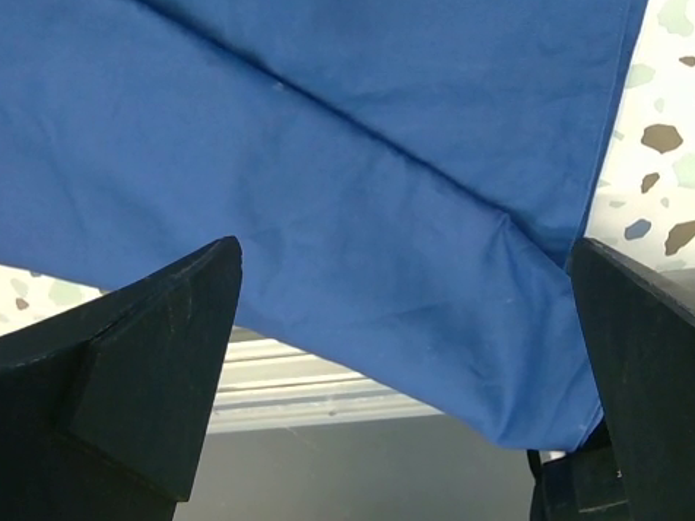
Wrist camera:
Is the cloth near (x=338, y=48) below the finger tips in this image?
No.
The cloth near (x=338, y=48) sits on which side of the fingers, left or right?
Left.
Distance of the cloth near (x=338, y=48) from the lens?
26.0cm.
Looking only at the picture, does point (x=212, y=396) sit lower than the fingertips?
Yes.
